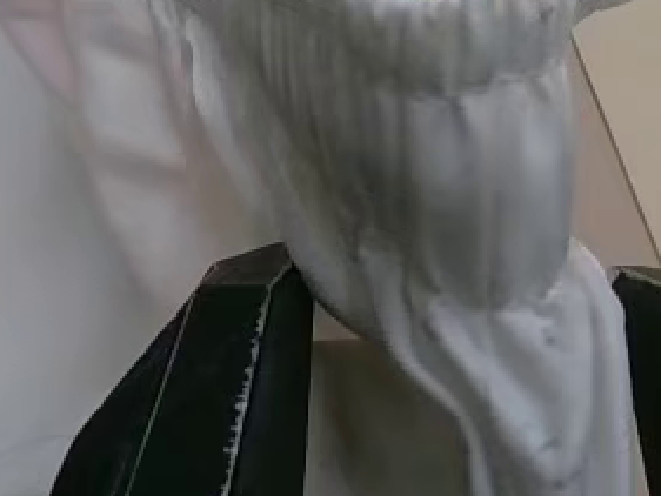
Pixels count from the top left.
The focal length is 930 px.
<question>the depth at the spot at (638, 358)? Roughly is fine. Tell me briefly.</question>
<answer>3 inches or so.</answer>
<question>the depth at the spot at (90, 41)? Roughly is fine. Tell me briefly.</question>
<answer>4 inches or so.</answer>
<question>the depth at the spot at (97, 59)? Roughly is fine. Tell me briefly.</question>
<answer>4 inches or so.</answer>
